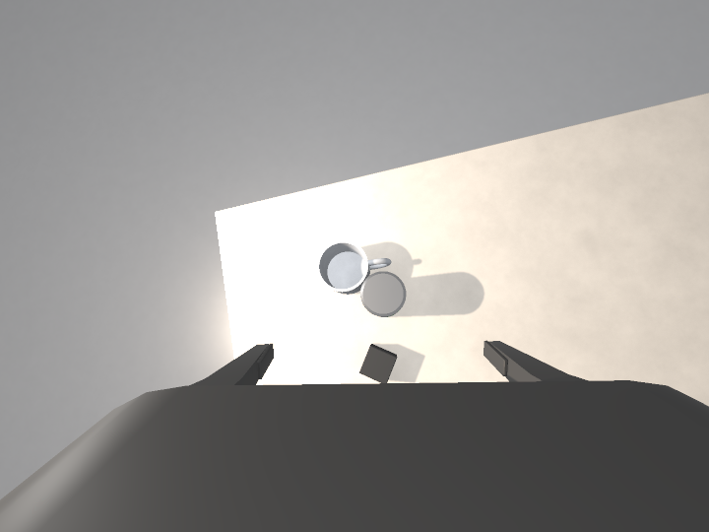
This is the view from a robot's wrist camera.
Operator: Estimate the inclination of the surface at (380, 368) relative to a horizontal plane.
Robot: 0°
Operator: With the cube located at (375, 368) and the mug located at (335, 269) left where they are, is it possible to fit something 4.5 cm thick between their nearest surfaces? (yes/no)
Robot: yes
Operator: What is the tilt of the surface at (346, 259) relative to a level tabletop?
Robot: 0°
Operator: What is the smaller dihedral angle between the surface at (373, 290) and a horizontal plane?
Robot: 0°
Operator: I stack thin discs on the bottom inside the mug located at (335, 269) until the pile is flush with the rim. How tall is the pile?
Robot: 6.6 cm
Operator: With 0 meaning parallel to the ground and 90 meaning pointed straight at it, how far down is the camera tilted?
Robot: 79°
